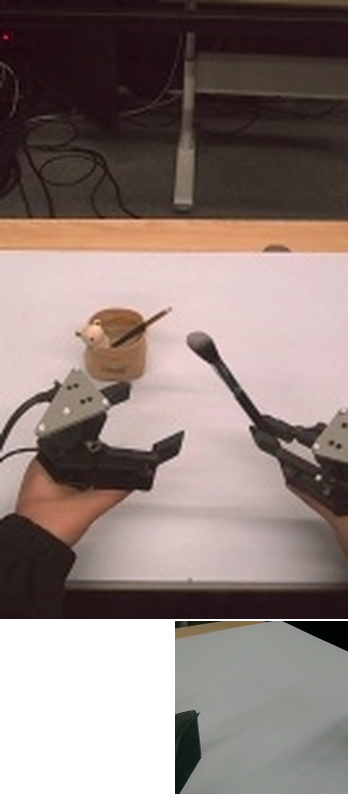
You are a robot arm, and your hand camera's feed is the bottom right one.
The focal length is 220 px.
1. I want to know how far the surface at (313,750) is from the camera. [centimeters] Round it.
25 cm
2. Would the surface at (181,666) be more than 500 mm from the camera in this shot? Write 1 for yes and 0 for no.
0
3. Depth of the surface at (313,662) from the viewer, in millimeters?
427 mm
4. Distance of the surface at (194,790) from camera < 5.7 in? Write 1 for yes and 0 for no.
0
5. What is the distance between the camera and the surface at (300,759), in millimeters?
235 mm
